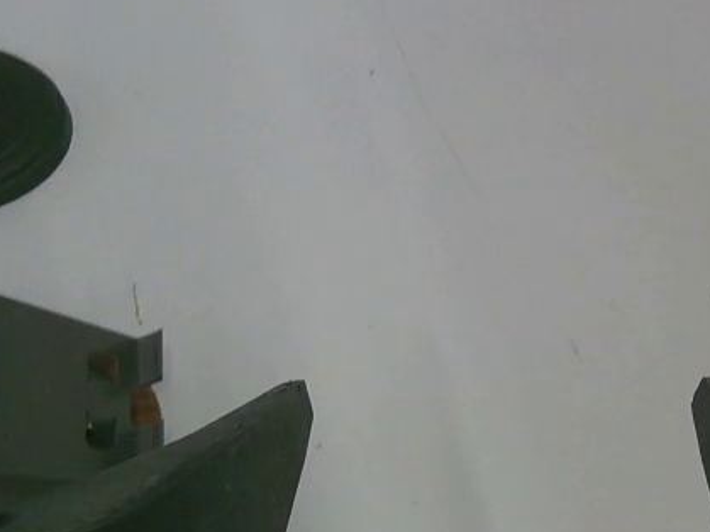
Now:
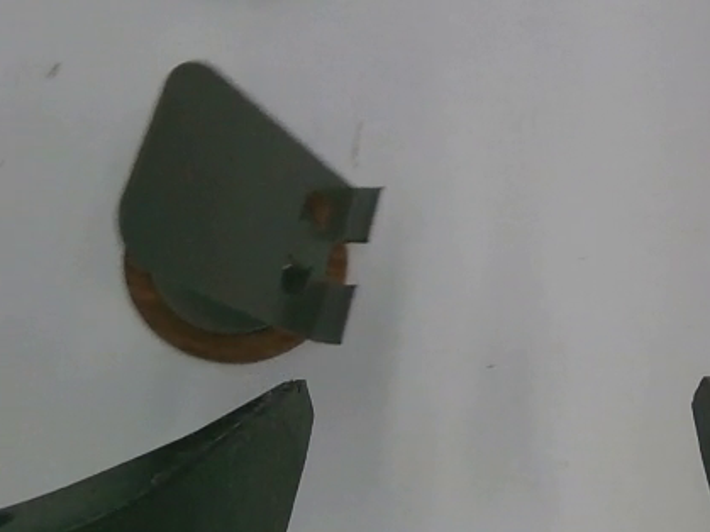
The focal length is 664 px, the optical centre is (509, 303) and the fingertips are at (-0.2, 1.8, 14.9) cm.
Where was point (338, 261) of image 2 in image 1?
[144, 407]
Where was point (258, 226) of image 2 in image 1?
[44, 399]
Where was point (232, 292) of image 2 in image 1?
[36, 463]
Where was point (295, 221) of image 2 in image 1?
[83, 384]
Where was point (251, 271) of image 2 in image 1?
[52, 441]
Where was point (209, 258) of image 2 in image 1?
[0, 441]
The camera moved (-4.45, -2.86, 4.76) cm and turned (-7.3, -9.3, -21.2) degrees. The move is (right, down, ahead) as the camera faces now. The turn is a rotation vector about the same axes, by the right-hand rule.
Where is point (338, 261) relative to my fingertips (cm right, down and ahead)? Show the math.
In image 1: (144, 407)
Lens distortion: small
Without the rotation = (144, 407) rotated by (7.3, 9.3, 21.2) degrees = (275, 209)
Disparity in x = 275 - 338 = -63 px
Pixels from centre = 275 - 509 = -234 px
Depth = (focal length · move right - pixels from centre · move ahead) / disparity = (664 · (-4.45) - (-234) · 4.76) / (-63) = (-2954.8 - (-1113.84)) / (-63) = -1840.96 / (-63) = 29.2 cm
Right of the camera = (x - centre x) · depth / focal length = (338 - 509) · 29.2 / 664 = -7.5 cm
Down from the camera = (y - centre y) · depth / focal length = (261 - 303) · 29.2 / 664 = -1.8 cm
From the fingertips = (right, down, depth) - fingertips = (-7.5, -1.8, 29.2) - (-0.2, 1.8, 14.9) = (-7.3, -3.6, 14.3) cm
Between the fingers? no
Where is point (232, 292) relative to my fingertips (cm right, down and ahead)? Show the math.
In image 1: (36, 463)
Lens distortion: small
Without the rotation = (36, 463) rotated by (7.3, 9.3, 21.2) degrees = (175, 223)
Disparity in y = 223 - 292 = -69 px
Pixels from centre = 223 - 303 = -80 px
Depth = (focal length · move down - pixels from centre · move ahead) / disparity = (664 · (-2.86) - (-80) · 4.76) / (-69) = (-1899.04 - (-380.8)) / (-69) = -1518.24 / (-69) = 22.0 cm
Right of the camera = (x - centre x) · depth / focal length = (232 - 509) · 22.0 / 664 = -9.2 cm
Down from the camera = (y - centre y) · depth / focal length = (292 - 303) · 22.0 / 664 = -0.4 cm
From the fingertips = (right, down, depth) - fingertips = (-9.2, -0.4, 22.0) - (-0.2, 1.8, 14.9) = (-9.0, -2.2, 7.1) cm
Between the fingers? no
